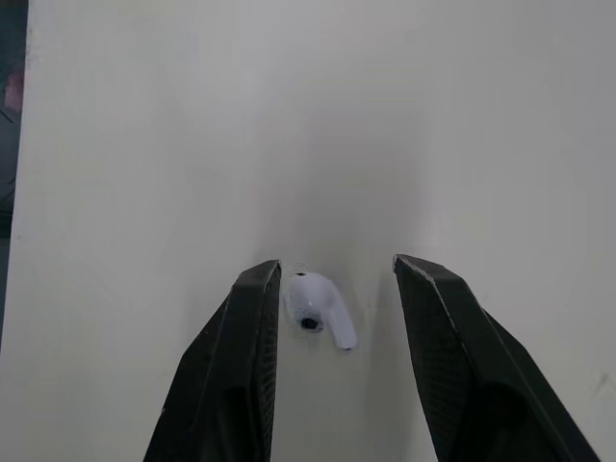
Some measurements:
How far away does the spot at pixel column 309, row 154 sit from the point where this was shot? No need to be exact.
It's about 11 cm away.
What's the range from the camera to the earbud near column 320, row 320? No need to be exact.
It's roughly 11 cm from the lens.
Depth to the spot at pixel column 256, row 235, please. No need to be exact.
About 11 cm.
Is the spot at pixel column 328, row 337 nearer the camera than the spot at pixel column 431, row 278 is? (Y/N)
N.
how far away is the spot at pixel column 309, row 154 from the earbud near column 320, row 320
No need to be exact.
Roughly 5 cm.
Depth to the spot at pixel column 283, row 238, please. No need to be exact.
11 cm, roughly.
